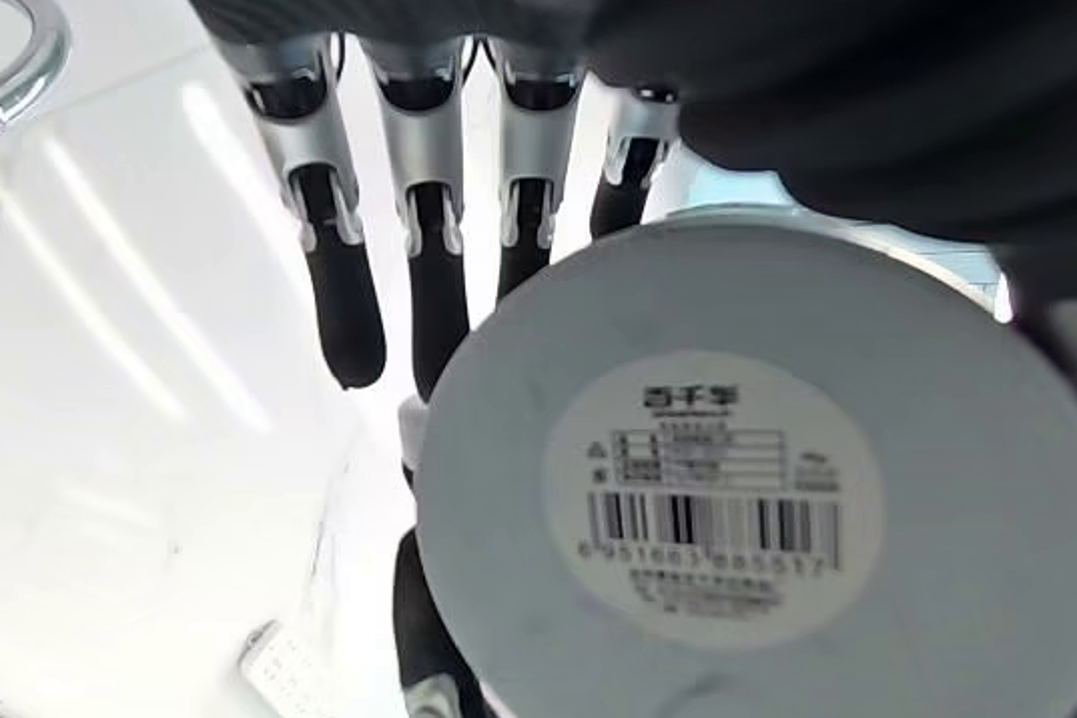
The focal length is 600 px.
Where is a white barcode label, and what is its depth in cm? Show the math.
Position in the image: (714, 490)
Opposite edges: (551, 511), (881, 488)
Apparent size = √((881 - 551)² + (511 - 488)²) = 331 px
True size ≈ 4.8 cm
Distance = focal length × true size / apparent size = 600 × 4.8 / 331 = 8.7 cm
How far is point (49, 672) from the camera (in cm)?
49.8
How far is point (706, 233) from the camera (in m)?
0.087
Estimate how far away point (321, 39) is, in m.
0.096
